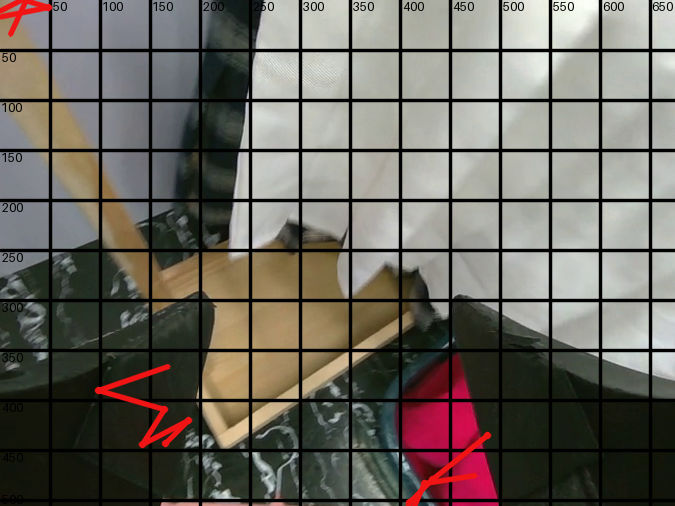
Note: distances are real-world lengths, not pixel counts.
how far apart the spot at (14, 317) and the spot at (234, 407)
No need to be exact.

0.32 meters

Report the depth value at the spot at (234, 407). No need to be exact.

0.52 meters

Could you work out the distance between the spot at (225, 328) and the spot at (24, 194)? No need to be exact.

0.29 meters

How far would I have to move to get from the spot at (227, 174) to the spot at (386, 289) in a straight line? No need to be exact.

0.29 meters

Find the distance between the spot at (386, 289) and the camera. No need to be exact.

0.63 meters

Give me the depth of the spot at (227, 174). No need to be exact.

0.47 meters

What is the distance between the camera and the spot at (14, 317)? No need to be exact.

0.54 meters

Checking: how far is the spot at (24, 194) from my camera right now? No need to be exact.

0.47 meters

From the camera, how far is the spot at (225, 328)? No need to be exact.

0.57 meters

